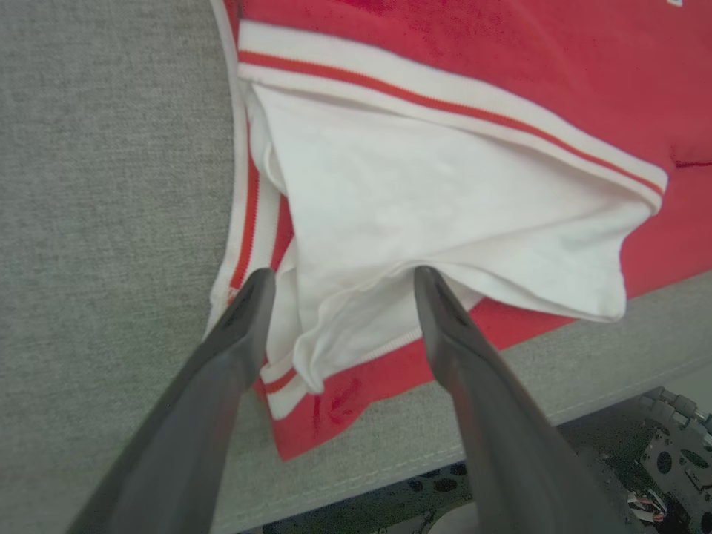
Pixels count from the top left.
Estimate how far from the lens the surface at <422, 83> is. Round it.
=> 12 centimeters
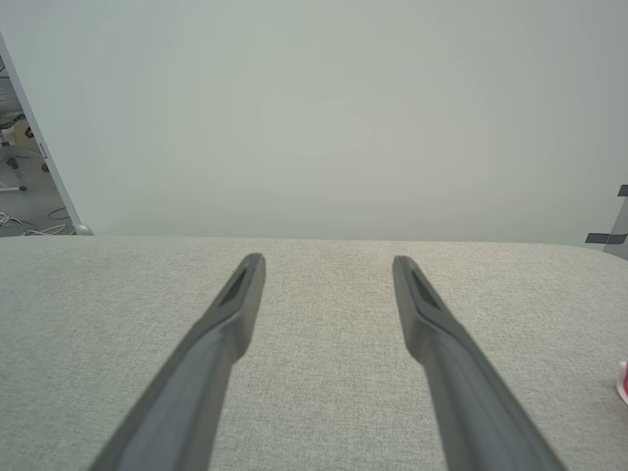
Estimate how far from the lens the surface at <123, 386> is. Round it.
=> 24 centimeters
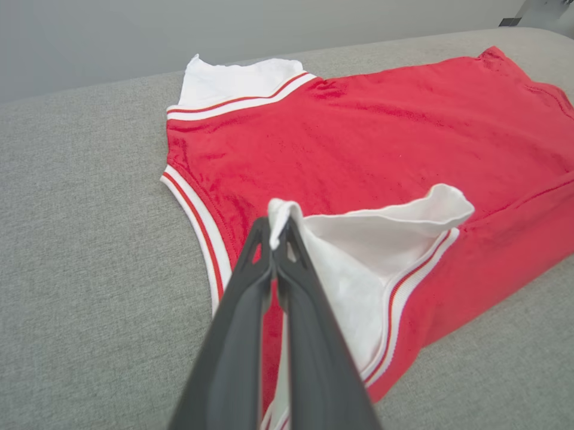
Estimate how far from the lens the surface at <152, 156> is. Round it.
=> 24 centimeters
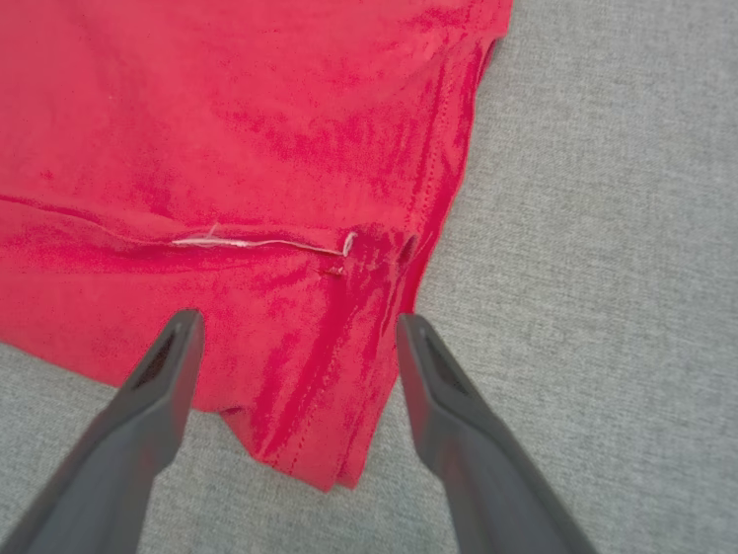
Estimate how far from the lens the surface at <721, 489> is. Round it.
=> 16 centimeters
